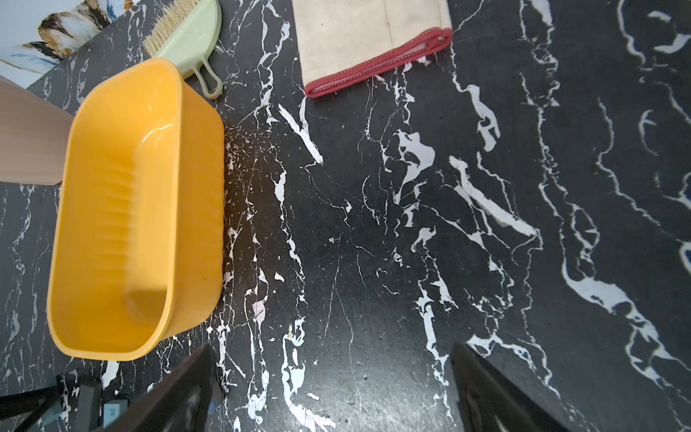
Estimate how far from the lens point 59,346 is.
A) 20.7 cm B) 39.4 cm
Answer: A
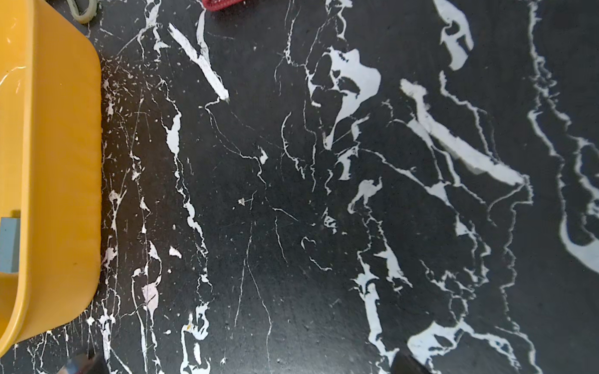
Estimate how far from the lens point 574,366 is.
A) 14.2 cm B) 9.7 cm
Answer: A
